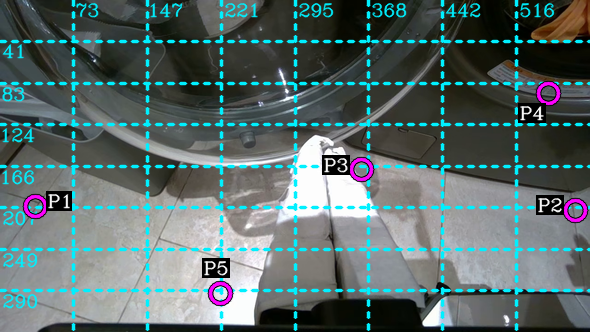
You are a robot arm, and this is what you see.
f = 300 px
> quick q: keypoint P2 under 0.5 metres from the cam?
No
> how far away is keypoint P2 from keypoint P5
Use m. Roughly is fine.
0.94 metres
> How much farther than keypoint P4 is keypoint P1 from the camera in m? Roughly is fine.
0.22 metres
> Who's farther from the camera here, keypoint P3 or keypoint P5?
Keypoint P3
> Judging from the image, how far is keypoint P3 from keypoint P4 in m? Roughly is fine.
0.43 metres
